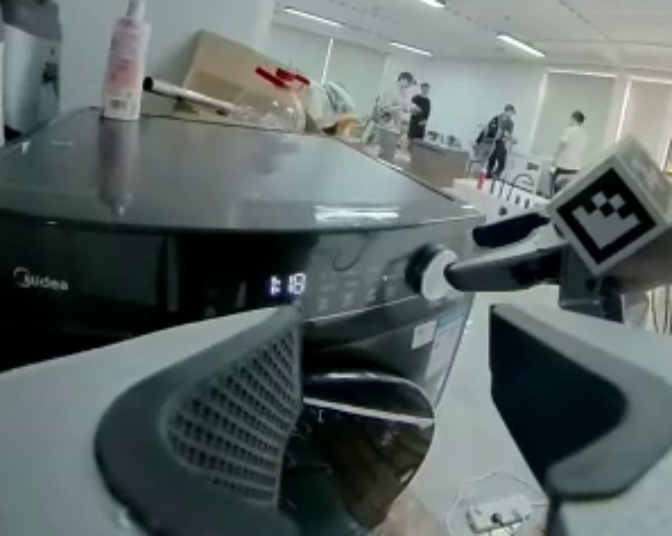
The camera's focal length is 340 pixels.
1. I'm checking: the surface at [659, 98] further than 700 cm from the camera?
No
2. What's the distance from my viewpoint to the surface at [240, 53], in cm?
136.4 cm
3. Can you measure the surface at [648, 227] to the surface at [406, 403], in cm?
35.9 cm
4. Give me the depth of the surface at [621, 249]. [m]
0.194 m
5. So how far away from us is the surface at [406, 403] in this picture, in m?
0.456 m
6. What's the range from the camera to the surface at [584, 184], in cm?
19.5 cm
